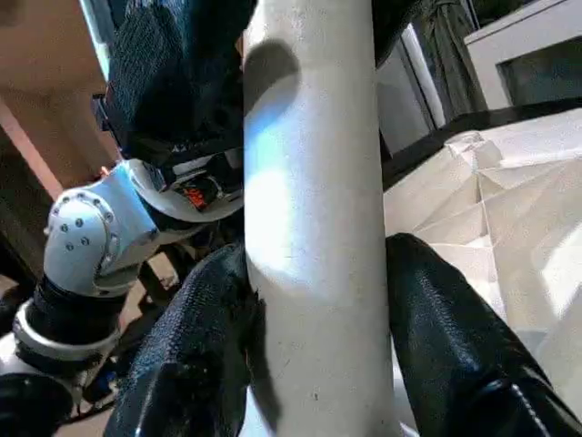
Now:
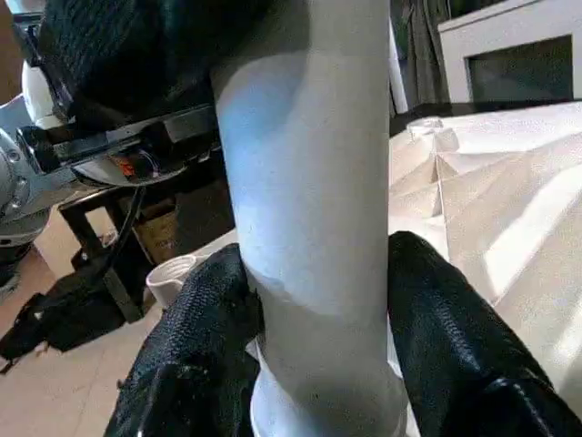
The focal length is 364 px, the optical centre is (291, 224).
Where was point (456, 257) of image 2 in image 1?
[507, 279]
